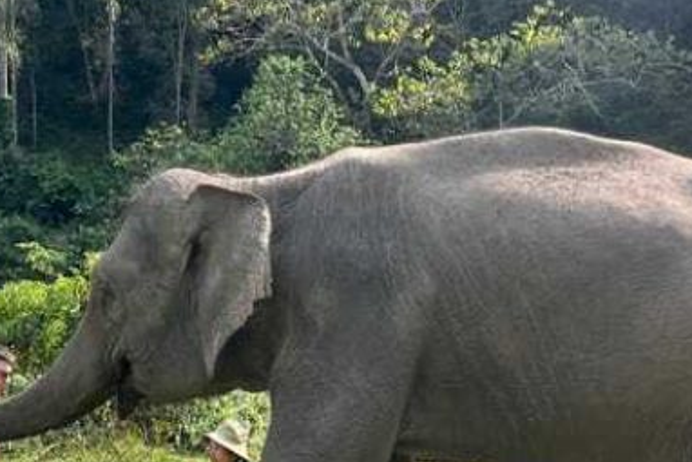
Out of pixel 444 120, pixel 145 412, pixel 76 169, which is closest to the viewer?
pixel 145 412

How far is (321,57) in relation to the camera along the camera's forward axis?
3843 cm

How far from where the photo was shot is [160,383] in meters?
5.47

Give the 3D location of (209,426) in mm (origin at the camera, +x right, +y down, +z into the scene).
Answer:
(-1625, 2323, 16012)

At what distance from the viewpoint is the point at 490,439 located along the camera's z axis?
17.2 ft

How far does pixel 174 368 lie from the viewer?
5445 millimetres

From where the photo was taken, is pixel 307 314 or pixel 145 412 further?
pixel 145 412

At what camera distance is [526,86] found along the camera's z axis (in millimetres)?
33634

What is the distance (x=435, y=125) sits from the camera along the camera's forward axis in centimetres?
3255

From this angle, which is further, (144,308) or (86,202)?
(86,202)

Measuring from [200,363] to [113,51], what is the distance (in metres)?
40.4

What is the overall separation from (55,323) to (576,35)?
802 inches

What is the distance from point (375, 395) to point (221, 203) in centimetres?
98

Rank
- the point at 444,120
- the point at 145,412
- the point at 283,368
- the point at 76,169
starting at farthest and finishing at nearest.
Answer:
the point at 76,169 → the point at 444,120 → the point at 145,412 → the point at 283,368

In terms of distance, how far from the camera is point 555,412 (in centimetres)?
511

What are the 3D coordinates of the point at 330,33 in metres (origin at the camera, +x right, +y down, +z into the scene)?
(-0.39, -4.76, 33.21)

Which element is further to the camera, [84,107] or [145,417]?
[84,107]

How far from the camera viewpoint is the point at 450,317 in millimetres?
5126

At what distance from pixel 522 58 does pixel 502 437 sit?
28466 millimetres

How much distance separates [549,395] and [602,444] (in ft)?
0.94

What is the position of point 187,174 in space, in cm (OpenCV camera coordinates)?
(-64, -23, 549)

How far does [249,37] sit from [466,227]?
104 feet

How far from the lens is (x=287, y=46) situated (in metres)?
35.2
